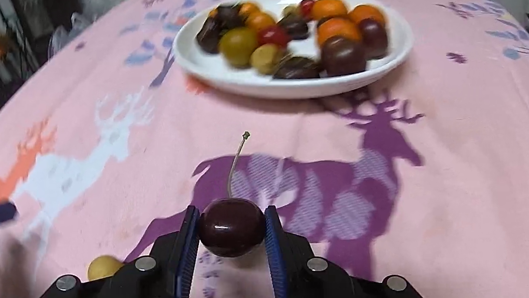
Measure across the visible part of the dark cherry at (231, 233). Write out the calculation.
Actual size ≈ 2.7 cm
Endpoints: (231, 198), (231, 257)
Size in the image = 257 − 198 = 59 px
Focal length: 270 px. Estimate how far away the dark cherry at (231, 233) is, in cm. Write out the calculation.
Depth = focal length × actual size / size in the image = 270 × 2.7 / 59 = 12.4 cm
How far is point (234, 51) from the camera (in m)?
0.239
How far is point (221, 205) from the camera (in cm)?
11.9
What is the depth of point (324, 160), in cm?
17.1
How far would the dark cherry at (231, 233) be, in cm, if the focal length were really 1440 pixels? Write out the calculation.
Depth = focal length × actual size / size in the image = 1440 × 2.7 / 59 = 65.9 cm
